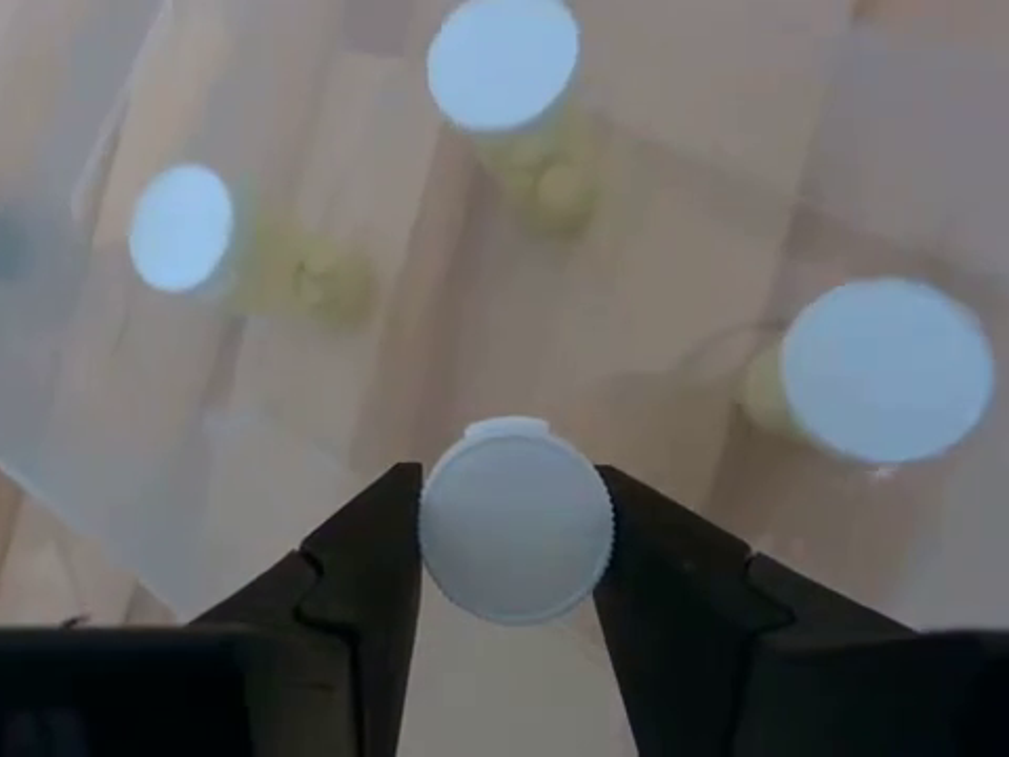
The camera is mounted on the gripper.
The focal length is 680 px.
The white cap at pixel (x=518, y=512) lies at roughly 8.8 centimeters from the camera.
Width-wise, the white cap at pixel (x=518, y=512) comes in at 2.5 centimeters.
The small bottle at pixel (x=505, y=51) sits 11.8 centimeters from the camera.
